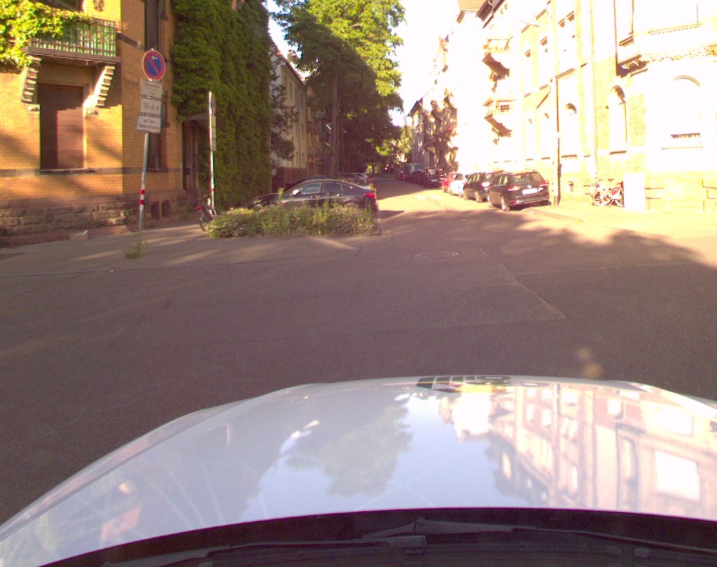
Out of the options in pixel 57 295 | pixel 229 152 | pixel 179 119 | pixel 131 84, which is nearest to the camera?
pixel 57 295

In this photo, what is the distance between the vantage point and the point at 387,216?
21.5 m

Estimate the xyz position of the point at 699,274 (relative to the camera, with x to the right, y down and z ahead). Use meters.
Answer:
(4.31, -0.05, 6.82)

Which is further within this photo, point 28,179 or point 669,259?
point 28,179

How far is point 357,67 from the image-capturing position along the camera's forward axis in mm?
33743

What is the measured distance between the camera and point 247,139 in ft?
101

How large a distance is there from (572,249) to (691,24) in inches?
388

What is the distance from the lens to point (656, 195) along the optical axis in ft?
52.1

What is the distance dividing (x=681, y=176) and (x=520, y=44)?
1689 centimetres

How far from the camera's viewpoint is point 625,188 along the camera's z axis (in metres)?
17.0

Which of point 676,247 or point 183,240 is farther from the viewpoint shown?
point 183,240

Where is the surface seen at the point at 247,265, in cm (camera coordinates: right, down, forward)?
(-176, -34, 1019)

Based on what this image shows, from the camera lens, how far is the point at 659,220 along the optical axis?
13721 millimetres

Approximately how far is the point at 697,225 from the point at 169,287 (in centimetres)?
1113

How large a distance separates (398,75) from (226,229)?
77.1ft

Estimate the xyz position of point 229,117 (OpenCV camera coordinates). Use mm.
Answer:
(-5739, -7403, 26477)

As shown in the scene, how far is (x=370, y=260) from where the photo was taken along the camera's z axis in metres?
9.72

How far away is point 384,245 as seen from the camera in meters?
12.2

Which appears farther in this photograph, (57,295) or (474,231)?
(474,231)

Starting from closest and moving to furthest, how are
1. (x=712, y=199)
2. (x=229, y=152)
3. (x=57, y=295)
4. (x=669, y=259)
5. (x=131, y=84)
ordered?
(x=669, y=259) → (x=57, y=295) → (x=712, y=199) → (x=131, y=84) → (x=229, y=152)

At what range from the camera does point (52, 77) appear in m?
14.6

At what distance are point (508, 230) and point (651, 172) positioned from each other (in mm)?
6075

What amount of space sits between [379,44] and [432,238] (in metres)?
28.0
